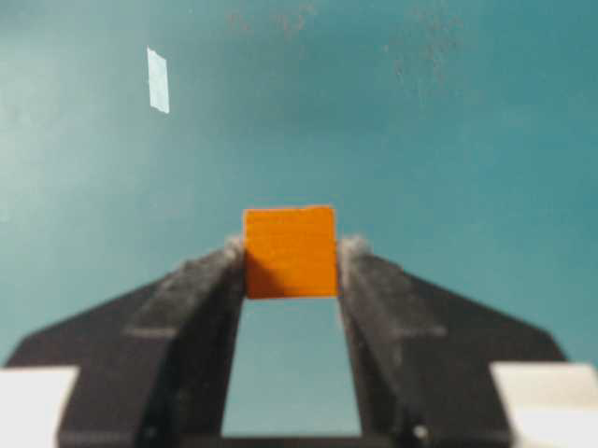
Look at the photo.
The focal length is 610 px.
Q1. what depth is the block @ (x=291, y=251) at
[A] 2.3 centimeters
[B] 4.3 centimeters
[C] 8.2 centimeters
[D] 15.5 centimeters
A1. D

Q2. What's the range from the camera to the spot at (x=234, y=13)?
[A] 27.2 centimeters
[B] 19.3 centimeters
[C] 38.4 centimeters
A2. C

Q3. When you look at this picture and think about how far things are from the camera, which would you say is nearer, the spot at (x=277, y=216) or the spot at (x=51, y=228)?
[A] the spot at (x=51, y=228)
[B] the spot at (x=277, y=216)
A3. B

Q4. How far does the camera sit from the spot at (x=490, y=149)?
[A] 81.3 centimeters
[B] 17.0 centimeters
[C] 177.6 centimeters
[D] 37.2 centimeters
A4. D

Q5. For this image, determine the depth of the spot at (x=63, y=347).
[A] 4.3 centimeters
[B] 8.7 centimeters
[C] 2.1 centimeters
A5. B

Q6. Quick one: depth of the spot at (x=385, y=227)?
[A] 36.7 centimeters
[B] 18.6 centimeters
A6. A

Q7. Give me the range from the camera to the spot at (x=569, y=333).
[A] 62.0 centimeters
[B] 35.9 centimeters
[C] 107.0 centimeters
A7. B

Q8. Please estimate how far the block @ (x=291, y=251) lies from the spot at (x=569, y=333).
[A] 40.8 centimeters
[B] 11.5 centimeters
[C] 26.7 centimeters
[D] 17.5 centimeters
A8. C

